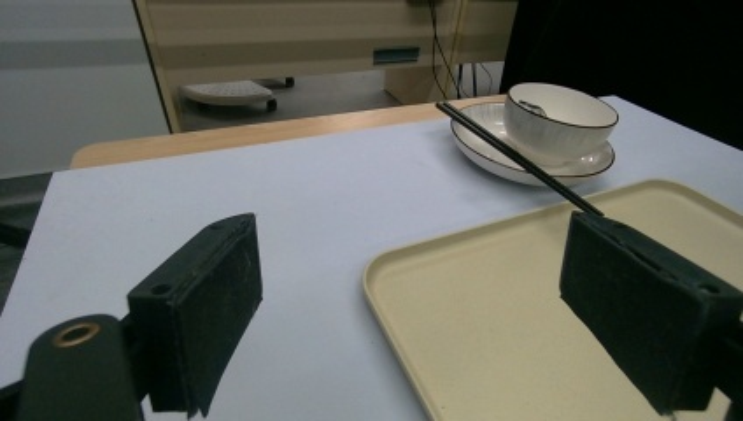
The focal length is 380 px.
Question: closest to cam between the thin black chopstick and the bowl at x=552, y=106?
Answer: thin black chopstick

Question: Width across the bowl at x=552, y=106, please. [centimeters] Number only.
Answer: 9.9

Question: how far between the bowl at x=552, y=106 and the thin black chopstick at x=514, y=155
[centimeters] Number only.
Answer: 12.4

